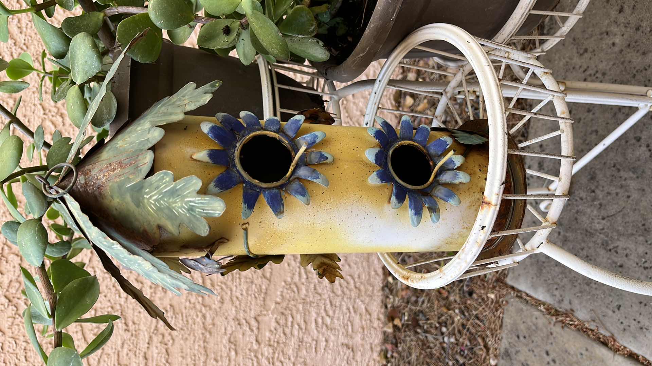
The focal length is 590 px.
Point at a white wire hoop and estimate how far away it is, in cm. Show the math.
Location: (493, 148)
Edge pixels: (452, 25), (456, 277)
Size in pixels = √((456 - 452)² + (277 - 25)²) = 252 px
Physical size ≈ 20.3 cm
Depth = focal length · physical size / size in pixels = 590 · 20.3 / 252 = 47.5 cm
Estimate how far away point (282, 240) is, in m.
0.500
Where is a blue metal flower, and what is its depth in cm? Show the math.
Location: (250, 183)
Edge pixels: (194, 154), (326, 178)
Size in pixels = √((326 - 194)² + (178 - 154)²) = 134 px
Physical size ≈ 10.9 cm
Depth = focal length · physical size / size in pixels = 590 · 10.9 / 134 = 48.0 cm
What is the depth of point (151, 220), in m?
0.439
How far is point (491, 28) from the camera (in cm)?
60.6
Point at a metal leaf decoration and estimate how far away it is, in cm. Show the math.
Location: (134, 256)
Edge pixels: (64, 196), (214, 293)
Size in pixels = √((214 - 64)² + (293 - 196)²) = 179 px
Physical size ≈ 13.2 cm
Depth = focal length · physical size / size in pixels = 590 · 13.2 / 179 = 43.5 cm
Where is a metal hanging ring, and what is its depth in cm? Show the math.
Location: (55, 189)
Edge pixels: (43, 192), (76, 168)
Size in pixels = √((76 - 43)² + (192 - 168)²) = 41 px
Physical size ≈ 3.2 cm
Depth = focal length · physical size / size in pixels = 590 · 3.2 / 41 = 46.0 cm
